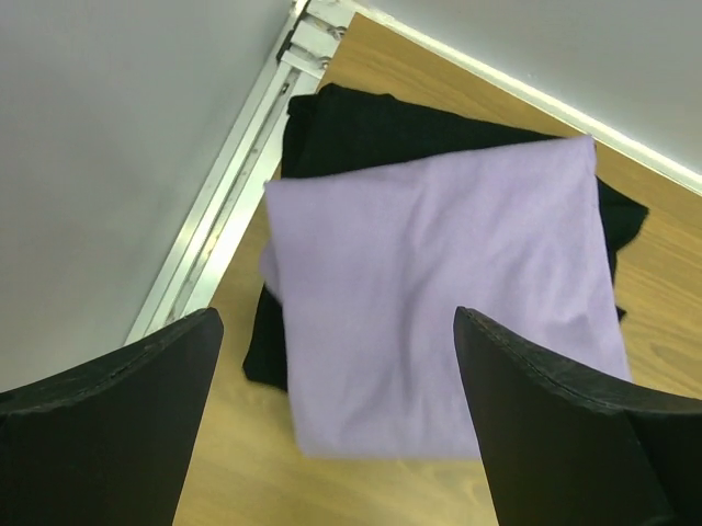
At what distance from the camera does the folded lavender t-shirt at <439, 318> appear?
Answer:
roughly 296 mm
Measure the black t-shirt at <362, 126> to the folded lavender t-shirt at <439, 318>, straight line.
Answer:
roughly 152 mm
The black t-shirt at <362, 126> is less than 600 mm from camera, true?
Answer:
yes
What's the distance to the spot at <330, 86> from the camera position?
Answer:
roughly 307 mm
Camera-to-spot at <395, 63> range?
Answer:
roughly 349 mm
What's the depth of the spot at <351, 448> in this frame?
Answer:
roughly 284 mm
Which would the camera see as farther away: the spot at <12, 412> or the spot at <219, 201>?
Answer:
the spot at <219, 201>
